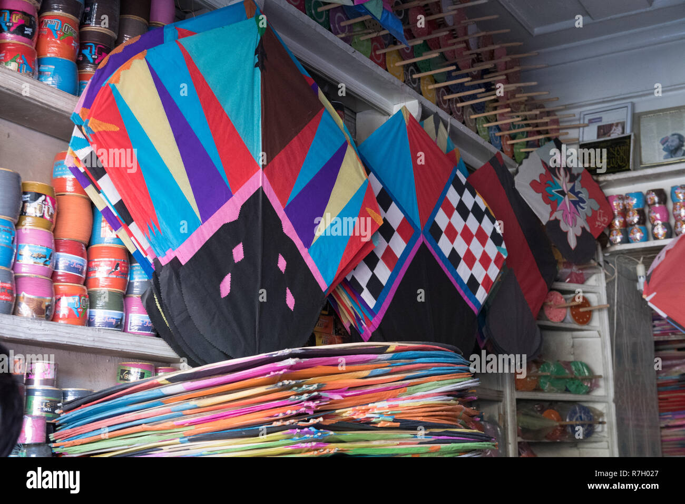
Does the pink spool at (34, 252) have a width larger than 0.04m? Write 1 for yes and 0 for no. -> 1
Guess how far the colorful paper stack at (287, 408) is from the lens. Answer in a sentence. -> The colorful paper stack at (287, 408) sits about 1.11m away.
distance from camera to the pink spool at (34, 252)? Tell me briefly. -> Close to 1.33m.
